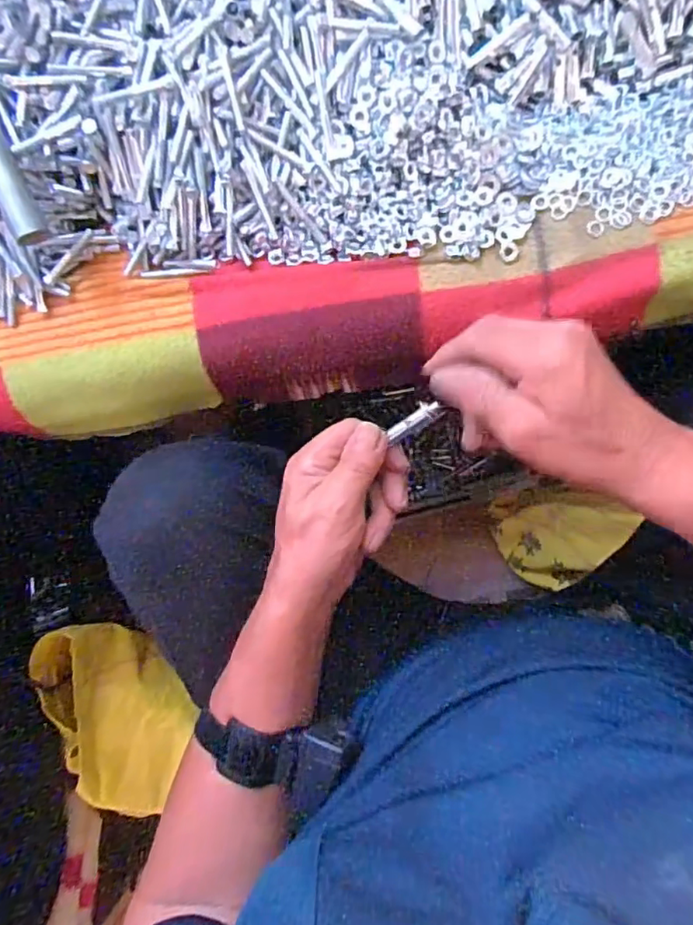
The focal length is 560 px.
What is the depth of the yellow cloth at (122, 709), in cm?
60.9
